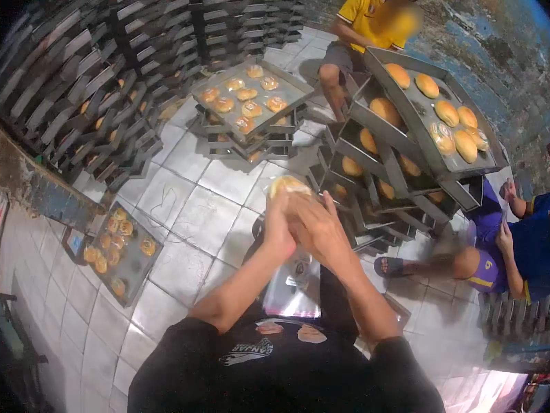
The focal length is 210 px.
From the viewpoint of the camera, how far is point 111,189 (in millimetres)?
1043

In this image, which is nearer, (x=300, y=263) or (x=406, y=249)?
(x=300, y=263)

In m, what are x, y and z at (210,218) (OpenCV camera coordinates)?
(-0.337, 0.064, 1.066)

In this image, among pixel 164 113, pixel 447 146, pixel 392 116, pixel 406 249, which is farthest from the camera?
pixel 164 113

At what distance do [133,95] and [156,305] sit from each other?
1.096m

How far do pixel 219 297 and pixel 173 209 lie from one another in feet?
2.818

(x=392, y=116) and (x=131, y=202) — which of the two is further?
(x=131, y=202)

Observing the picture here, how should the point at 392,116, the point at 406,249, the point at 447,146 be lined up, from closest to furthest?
the point at 447,146
the point at 392,116
the point at 406,249

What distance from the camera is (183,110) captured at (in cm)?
129.9

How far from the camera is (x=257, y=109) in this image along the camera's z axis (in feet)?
2.947

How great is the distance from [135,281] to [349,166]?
1162mm

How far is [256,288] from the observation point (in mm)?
387

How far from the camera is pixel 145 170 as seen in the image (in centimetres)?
111.4

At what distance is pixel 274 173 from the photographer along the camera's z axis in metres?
1.168

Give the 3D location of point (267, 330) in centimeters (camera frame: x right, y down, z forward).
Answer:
(-1.6, 24.4, 36.6)

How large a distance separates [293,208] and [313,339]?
0.845 ft

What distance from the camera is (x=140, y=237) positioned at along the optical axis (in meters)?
0.972

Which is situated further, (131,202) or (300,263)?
(131,202)

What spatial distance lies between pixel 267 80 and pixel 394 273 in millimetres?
1247

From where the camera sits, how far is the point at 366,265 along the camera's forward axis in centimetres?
102.9

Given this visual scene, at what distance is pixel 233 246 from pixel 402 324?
93.8cm

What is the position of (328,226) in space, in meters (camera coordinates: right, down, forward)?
(0.094, 0.035, 0.364)

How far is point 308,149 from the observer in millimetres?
1236
